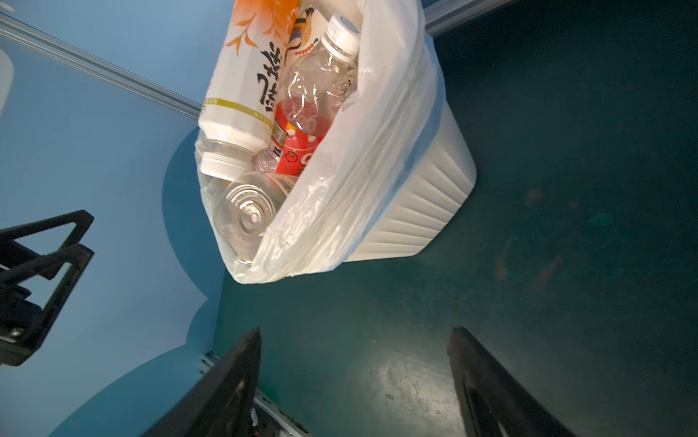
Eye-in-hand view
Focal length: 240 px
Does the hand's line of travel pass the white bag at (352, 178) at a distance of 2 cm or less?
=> no
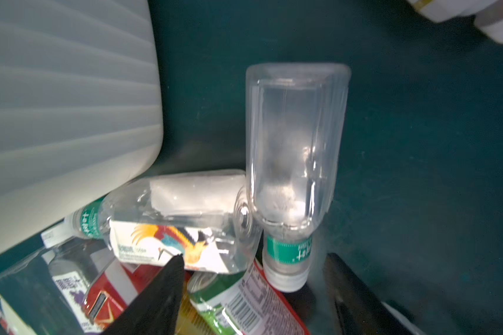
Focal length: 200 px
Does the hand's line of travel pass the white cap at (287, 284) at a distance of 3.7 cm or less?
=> no
